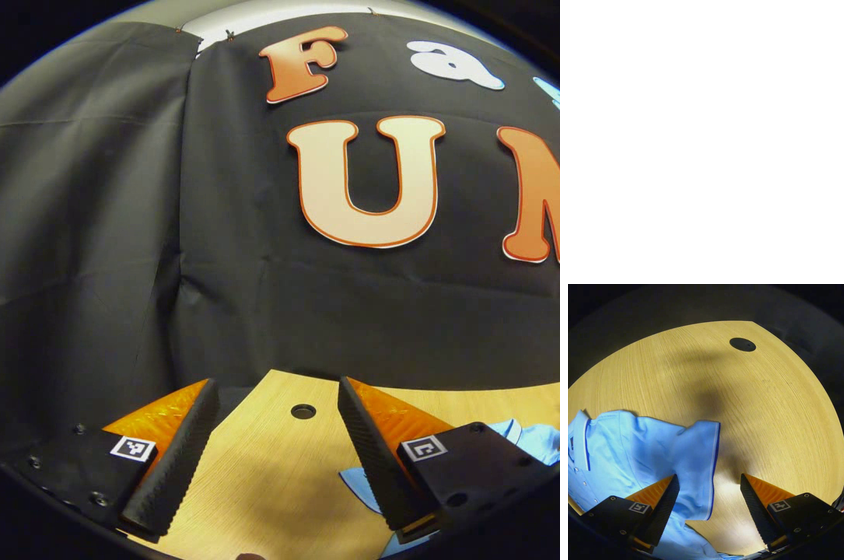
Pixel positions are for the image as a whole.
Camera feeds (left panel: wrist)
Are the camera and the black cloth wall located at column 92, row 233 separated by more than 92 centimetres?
no
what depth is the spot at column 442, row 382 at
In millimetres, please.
~467 millimetres
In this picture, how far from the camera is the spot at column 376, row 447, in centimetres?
~7.5 centimetres
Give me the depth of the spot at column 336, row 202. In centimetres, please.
~48.0 centimetres
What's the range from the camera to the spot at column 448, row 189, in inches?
~14.0 inches
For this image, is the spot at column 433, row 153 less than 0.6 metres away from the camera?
yes
